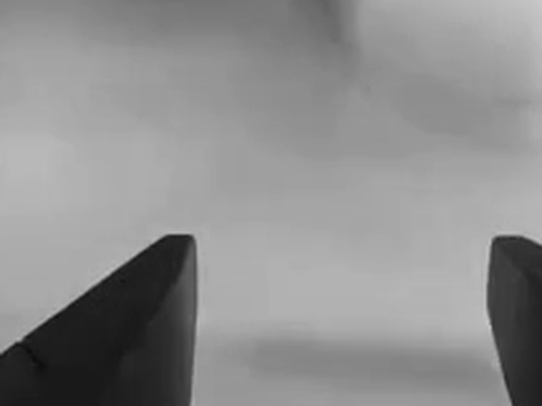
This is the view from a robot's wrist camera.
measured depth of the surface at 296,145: 17.4 centimetres.
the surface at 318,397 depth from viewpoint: 20.6 centimetres.
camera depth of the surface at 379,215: 18.4 centimetres.
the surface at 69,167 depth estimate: 17.1 centimetres.
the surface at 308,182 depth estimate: 17.8 centimetres.
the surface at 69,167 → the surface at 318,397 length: 8.4 centimetres.
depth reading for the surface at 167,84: 16.5 centimetres.
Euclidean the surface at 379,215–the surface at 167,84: 5.5 centimetres.
